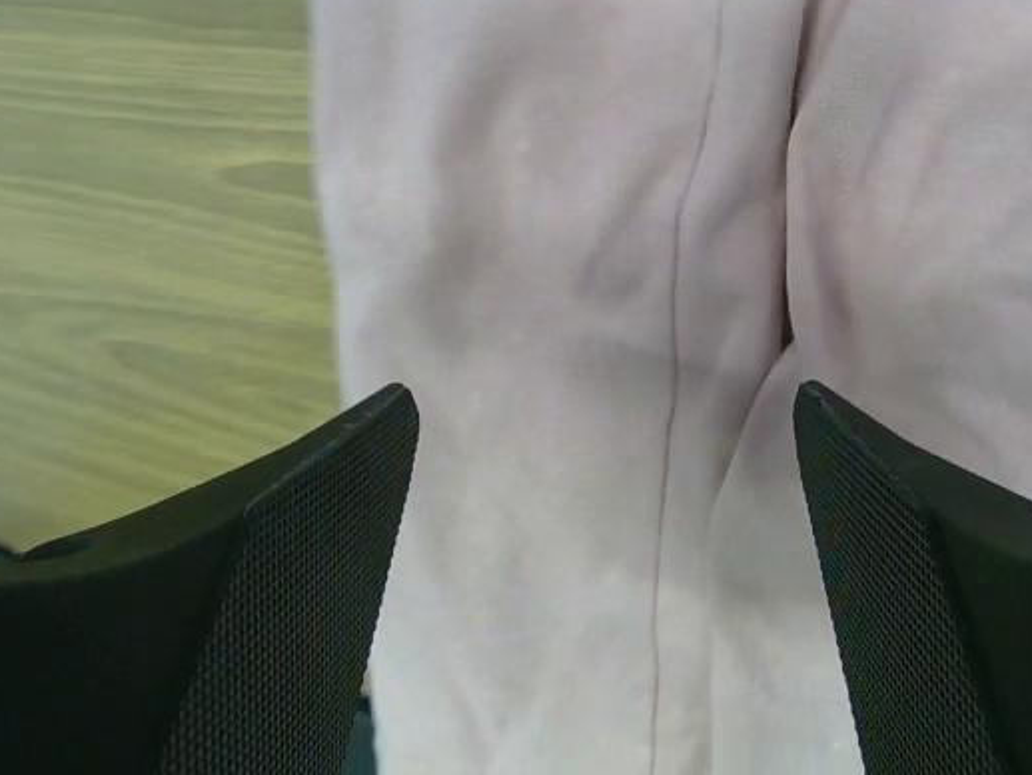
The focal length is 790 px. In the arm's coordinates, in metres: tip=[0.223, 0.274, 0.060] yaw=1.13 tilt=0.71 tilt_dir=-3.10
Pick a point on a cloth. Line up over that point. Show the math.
Cloth: pixel (681, 90)
Spot straight below the gripper: (678, 334)
Gap right in the image: about 0.001 m
Gap up in the image: about 0.058 m
Image right, in the arm's axes = (cos(yaw), sin(yaw)) = (cos(1.13), sin(1.13)) = (0.427, 0.904)
Image up, in the arm's axes = (-sin(yaw), cos(yaw)) = (-0.904, 0.427)
Move = gap right * image right + gap up * image up = 0.001 * (0.427, 0.904) + 0.058 * (-0.904, 0.427) = (-0.052, 0.026) m
New position = tip + move = (0.223, 0.274) + (-0.052, 0.026) = (0.171, 0.300) m
Length of the move = sqrt((-0.052)^2 + 0.026^2) = 0.058 m
Lined up before the move (within 0.02 m)? 0.058 >= 0.02, so no
